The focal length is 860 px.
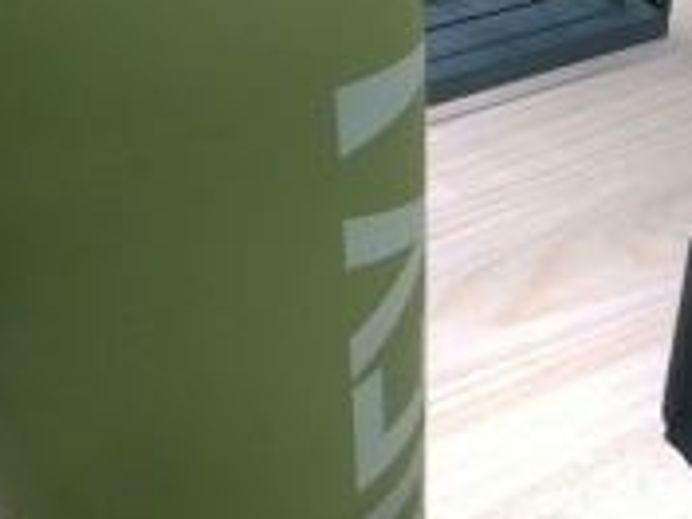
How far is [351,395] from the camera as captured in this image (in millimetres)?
104

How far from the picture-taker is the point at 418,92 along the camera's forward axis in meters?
0.099

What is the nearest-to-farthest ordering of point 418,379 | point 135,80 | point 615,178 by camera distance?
1. point 135,80
2. point 418,379
3. point 615,178

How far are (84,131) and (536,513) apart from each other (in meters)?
0.164

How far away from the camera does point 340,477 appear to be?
10.8 centimetres

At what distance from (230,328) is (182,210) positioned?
1.5 cm

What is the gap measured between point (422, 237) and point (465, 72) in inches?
12.61

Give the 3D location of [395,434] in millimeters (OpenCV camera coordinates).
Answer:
(6, 23, 115)

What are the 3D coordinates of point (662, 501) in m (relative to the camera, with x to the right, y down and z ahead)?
(0.072, 0.056, 0.211)

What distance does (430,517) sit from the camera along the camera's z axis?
0.682 feet

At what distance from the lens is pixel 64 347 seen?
8.8cm

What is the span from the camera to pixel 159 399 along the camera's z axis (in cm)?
9.1

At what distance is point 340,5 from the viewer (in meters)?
0.081

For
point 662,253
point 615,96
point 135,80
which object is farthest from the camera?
point 615,96

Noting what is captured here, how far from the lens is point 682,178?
0.340 metres

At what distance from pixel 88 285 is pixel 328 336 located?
0.028 meters

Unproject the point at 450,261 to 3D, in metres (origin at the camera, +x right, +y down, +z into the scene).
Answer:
(0.034, 0.000, 0.298)

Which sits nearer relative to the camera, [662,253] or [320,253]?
[320,253]

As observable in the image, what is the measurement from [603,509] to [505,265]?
4.06 inches

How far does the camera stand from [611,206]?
1.069 ft

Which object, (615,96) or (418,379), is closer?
(418,379)

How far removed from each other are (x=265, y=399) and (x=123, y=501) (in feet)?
0.070

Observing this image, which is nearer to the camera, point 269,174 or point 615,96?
point 269,174
